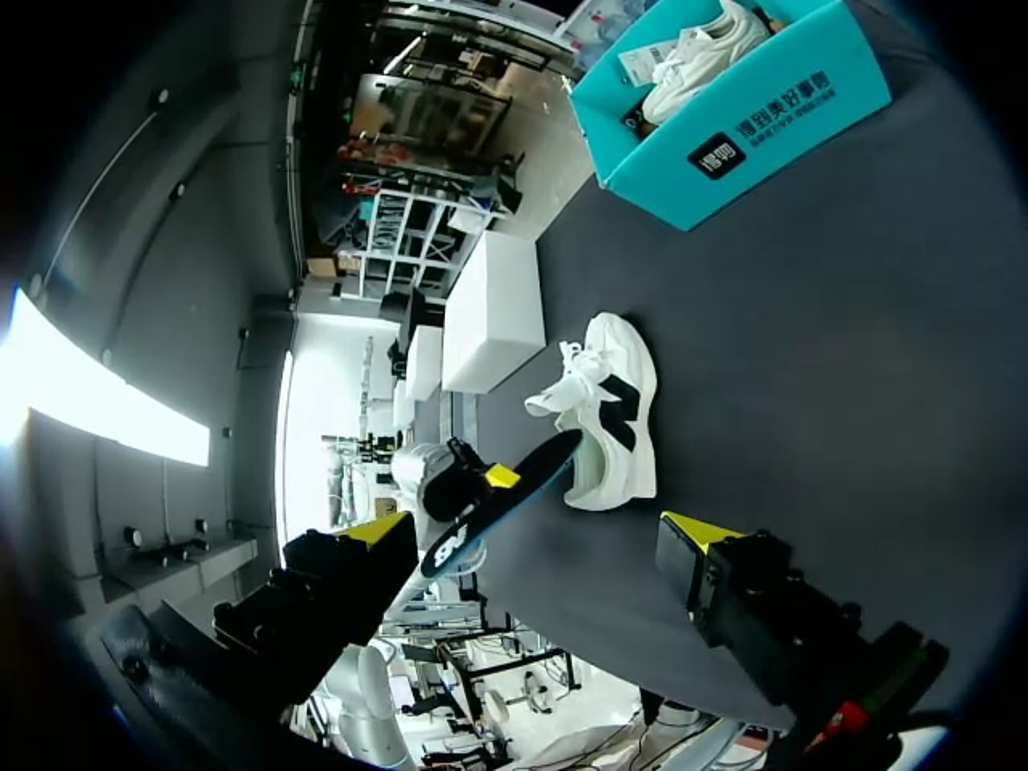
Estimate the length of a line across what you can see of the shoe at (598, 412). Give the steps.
Real size ≈ 16.3 cm
Edge pixels: (529, 412), (648, 412)
Apparent size = 648 − 529 = 119 px
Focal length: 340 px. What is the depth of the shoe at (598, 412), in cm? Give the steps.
Distance from the camera = focal length × real size ÷ apparent size = 340 × 16.3 ÷ 119 = 46.6 cm
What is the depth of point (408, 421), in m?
2.619
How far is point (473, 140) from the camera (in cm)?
406.4
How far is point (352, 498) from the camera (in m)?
2.234
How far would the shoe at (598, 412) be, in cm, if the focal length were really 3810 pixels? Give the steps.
Distance from the camera = focal length × real size ÷ apparent size = 3810 × 16.3 ÷ 119 = 521.9 cm
